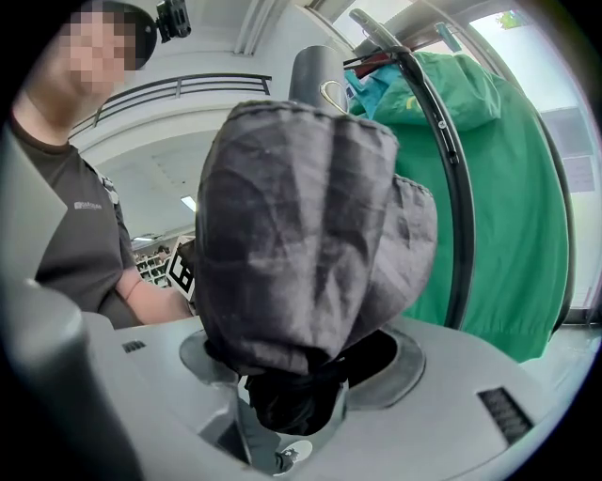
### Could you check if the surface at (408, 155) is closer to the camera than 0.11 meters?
no

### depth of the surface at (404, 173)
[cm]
20.9 centimeters

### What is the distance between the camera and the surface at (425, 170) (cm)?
18.3 centimeters

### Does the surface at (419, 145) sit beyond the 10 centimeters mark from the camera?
yes

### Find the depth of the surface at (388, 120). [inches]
7.1 inches

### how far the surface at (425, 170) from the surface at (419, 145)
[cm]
4.5 centimeters

